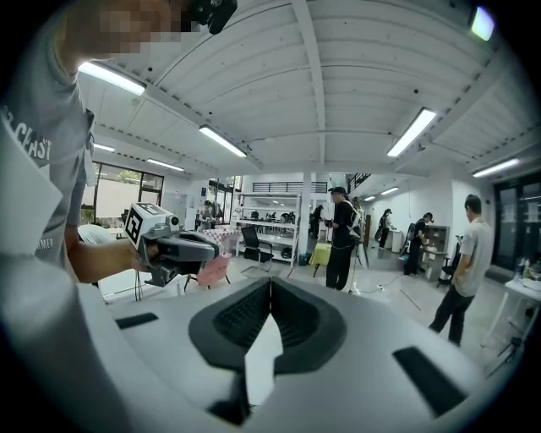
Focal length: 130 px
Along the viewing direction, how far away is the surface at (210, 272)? ~1.467 m
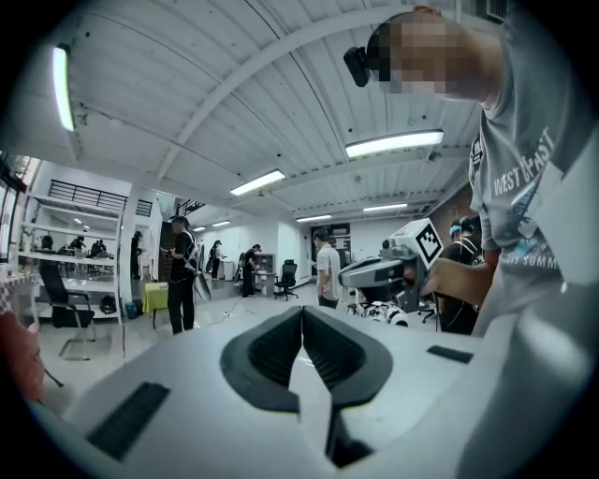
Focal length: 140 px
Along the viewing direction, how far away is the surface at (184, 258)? ~1.587 m
